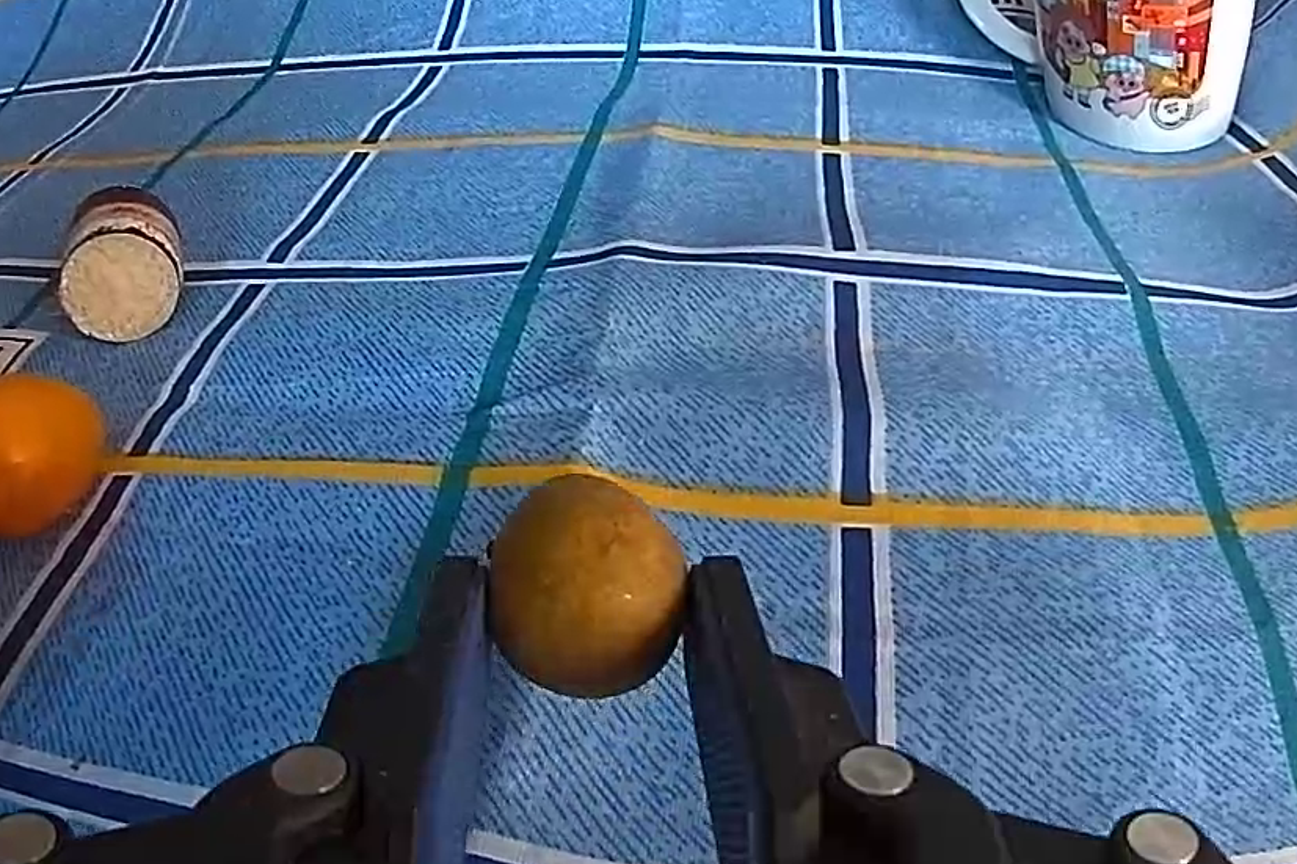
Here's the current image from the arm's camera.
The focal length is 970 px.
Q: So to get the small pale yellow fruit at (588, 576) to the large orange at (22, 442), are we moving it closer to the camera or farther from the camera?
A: Farther
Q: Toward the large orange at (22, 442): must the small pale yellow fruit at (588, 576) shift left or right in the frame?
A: Left
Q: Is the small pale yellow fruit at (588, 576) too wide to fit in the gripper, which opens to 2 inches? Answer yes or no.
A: No
